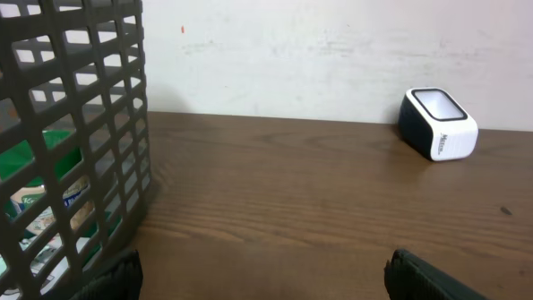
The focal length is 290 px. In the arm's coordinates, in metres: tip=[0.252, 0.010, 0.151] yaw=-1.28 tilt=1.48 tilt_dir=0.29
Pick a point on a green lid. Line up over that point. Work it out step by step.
Green lid: pixel (16, 157)
Where the gripper would land: below the image
Gap right in the image ≈ -0.203 m
Gap up in the image ≈ 0.141 m
Image right, in the arm's axes = (cos(yaw), sin(yaw)) = (cos(-1.28), sin(-1.28)) = (0.287, -0.958)
Image up, in the arm's axes = (-sin(yaw), cos(yaw)) = (0.958, 0.287)
Move = gap right * image right + gap up * image up = -0.203 * (0.287, -0.958) + 0.141 * (0.958, 0.287) = (0.077, 0.235) m
Goal = tip + move = (0.252, 0.010) + (0.077, 0.235) = (0.329, 0.245) m
Distance to move = sqrt(0.077^2 + 0.235^2) = 0.247 m
Lined up already (within 0.02 m)? 0.247 >= 0.02, so no
